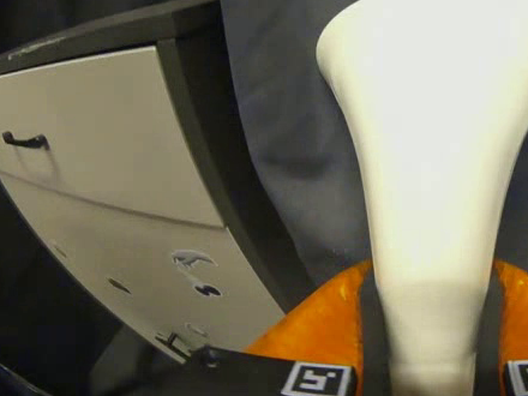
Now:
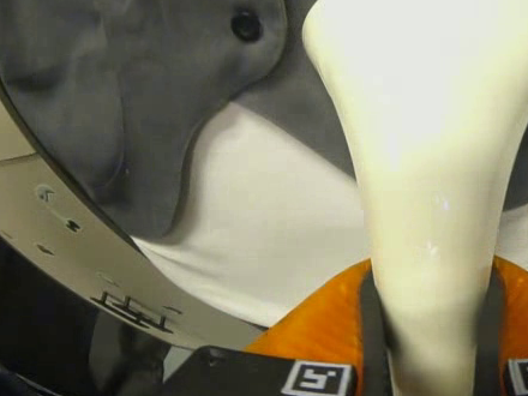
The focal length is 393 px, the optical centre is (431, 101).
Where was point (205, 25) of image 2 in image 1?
out of view
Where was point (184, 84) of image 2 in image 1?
out of view
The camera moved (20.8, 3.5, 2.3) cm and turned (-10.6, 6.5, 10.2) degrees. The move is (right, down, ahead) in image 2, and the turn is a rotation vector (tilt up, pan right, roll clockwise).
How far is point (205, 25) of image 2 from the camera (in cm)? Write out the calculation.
Match in image 1: out of view, so can't triangulate
Depth by eye ≈ 17.4 cm
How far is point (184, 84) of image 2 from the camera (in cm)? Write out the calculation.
Match in image 1: out of view, so can't triangulate
Depth by eye ≈ 18.8 cm
